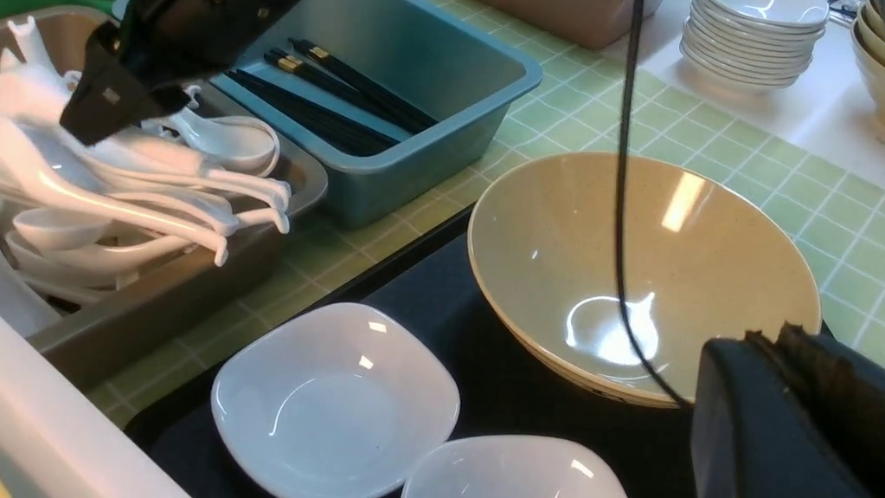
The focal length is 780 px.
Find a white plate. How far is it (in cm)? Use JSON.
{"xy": [503, 466], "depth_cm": 43.0}
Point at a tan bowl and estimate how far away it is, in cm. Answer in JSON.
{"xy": [719, 280], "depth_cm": 54.7}
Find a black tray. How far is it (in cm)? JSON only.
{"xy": [519, 401], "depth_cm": 49.4}
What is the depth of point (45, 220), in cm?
43.8
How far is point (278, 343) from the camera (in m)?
0.473
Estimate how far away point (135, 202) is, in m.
0.443
